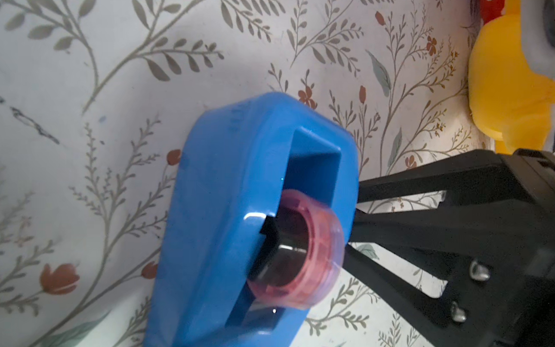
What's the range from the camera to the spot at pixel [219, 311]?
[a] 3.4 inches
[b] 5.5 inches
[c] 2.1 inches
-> a
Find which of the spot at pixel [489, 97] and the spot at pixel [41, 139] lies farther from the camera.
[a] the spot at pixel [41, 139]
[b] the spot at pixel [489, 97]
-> b
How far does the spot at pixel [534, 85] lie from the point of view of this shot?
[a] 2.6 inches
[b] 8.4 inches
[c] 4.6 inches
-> b
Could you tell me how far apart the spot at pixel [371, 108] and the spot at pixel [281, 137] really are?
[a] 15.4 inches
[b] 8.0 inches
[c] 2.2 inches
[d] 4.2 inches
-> d
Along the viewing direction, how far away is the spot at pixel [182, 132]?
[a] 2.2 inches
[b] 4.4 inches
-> b
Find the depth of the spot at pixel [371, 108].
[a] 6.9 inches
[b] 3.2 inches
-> a
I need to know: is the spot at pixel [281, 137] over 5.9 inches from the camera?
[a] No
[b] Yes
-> a
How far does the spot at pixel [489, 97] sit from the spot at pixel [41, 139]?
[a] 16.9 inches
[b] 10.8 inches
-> b
